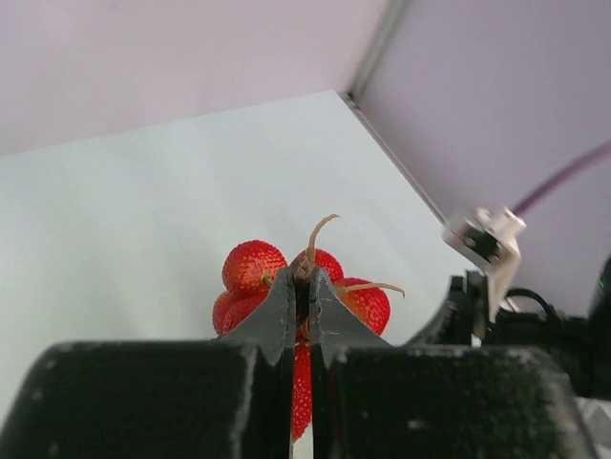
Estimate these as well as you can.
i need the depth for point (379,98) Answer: Depth: 32.8 inches.
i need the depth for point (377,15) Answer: Depth: 28.2 inches.
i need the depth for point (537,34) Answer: Depth: 21.9 inches.
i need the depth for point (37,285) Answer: Depth: 19.1 inches.
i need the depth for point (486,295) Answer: Depth: 10.2 inches.
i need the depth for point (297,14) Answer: Depth: 24.2 inches.
